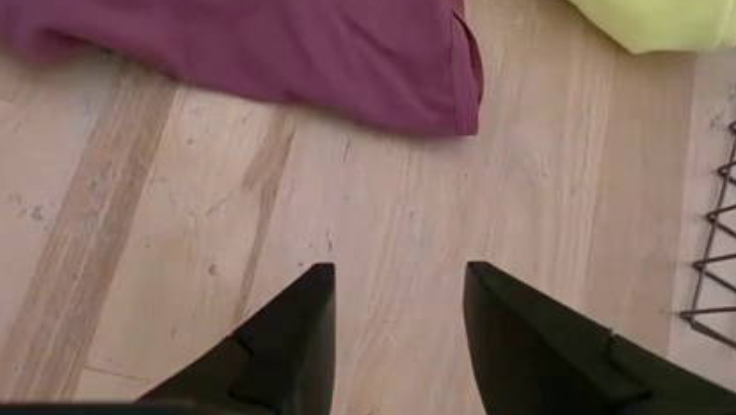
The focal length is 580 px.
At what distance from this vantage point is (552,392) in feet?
0.238

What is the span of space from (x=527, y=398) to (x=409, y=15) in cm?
18.3

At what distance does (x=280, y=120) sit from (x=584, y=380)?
179 mm

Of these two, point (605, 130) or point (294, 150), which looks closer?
point (294, 150)

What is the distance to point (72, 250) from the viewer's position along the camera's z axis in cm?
19.5

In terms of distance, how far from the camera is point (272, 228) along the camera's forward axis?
21.8 centimetres

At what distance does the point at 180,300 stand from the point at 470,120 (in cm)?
13.5

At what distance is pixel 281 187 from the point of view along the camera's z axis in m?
0.222

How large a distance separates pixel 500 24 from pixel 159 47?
0.153 meters

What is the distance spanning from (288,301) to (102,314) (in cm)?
13.8

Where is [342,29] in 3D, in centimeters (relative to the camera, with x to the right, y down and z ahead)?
(-1.0, -6.9, 22.0)

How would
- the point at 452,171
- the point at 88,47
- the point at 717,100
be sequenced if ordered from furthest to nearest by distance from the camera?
the point at 717,100 > the point at 452,171 > the point at 88,47

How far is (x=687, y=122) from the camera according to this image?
11.42 inches

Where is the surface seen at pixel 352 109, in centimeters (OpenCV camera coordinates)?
(-0.6, -3.9, 22.6)

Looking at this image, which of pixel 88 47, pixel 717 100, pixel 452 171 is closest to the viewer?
pixel 88 47

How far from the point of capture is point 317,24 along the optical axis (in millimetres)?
217

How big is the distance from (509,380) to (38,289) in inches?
6.64

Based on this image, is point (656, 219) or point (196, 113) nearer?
point (196, 113)

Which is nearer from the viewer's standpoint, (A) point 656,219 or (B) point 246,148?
(B) point 246,148

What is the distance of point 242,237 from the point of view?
21.4 cm

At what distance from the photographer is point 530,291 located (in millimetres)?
92

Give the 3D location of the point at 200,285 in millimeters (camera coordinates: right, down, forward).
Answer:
(-61, 28, 207)

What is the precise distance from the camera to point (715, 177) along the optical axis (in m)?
0.290
